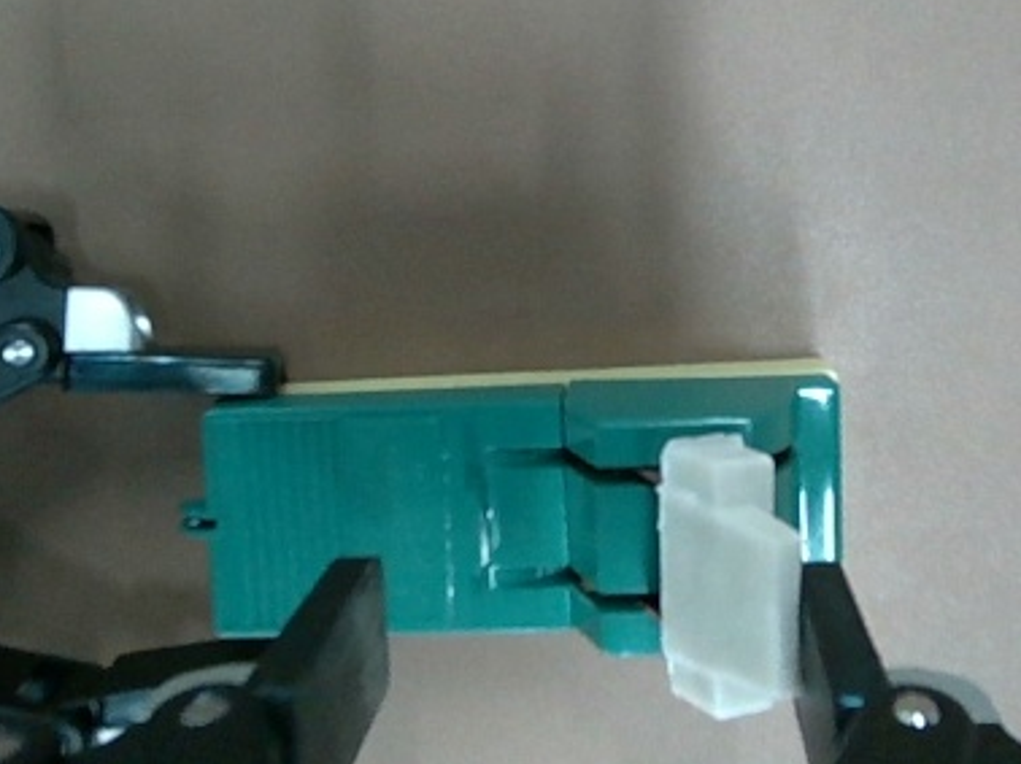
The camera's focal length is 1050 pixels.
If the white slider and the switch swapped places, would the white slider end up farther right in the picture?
No
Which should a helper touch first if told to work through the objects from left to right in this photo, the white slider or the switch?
The switch
